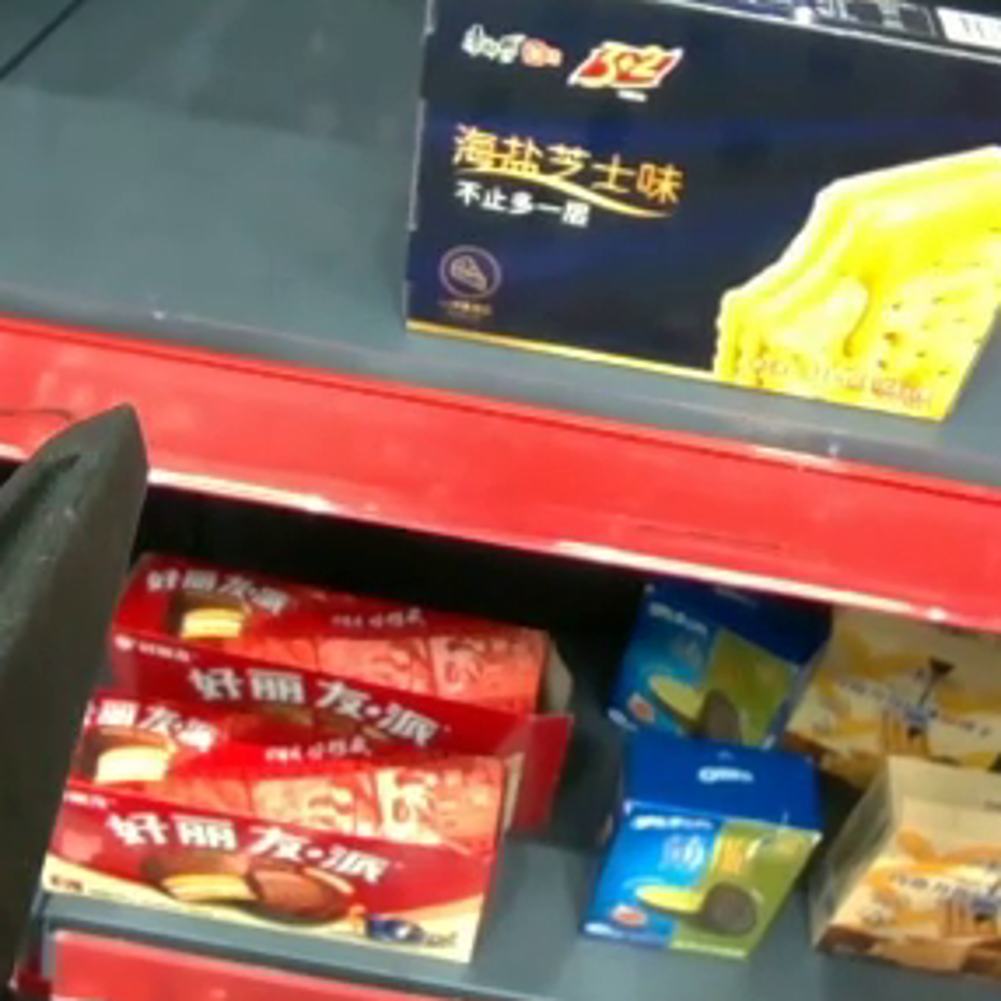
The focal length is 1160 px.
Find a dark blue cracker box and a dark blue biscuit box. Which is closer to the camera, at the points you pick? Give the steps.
Dark blue cracker box: at (747, 155), depth ≈ 24.8 cm
Dark blue biscuit box: at (715, 824), depth ≈ 47.7 cm
Comparison: 24.8 < 47.7
Answer: dark blue cracker box
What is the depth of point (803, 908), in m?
0.566
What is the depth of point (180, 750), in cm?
48.7
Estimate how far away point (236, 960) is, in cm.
52.6
